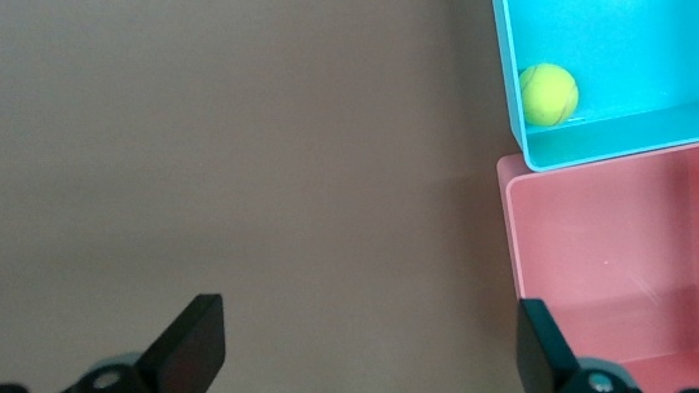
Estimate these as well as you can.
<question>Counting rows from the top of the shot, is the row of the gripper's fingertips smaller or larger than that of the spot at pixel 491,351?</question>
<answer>smaller</answer>
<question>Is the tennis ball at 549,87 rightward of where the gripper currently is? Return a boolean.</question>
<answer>true</answer>
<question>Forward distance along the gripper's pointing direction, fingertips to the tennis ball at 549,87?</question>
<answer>roughly 35.3 centimetres</answer>
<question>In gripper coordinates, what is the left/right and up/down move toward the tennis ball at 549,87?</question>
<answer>right: 15.9 centimetres; up: 6.0 centimetres</answer>
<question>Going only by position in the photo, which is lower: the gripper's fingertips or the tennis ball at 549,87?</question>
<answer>the gripper's fingertips</answer>
